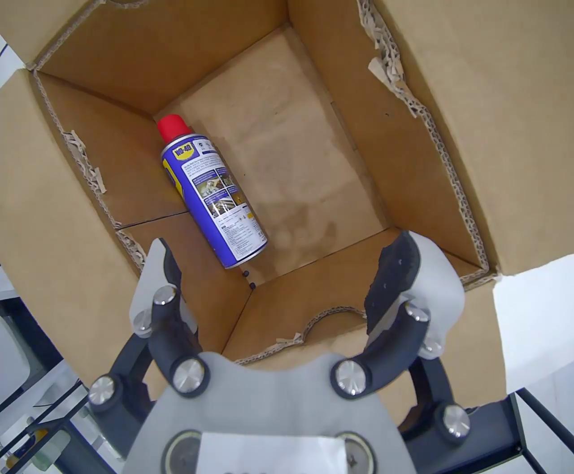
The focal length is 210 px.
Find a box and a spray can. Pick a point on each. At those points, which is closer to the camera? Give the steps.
Box: pixel (403, 112), depth ~ 13.3 cm
Spray can: pixel (210, 198), depth ~ 23.9 cm
Compare the depths: 13.3 < 23.9
Closer: box
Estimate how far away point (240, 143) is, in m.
0.284
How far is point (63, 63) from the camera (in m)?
0.157
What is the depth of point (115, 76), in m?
0.199
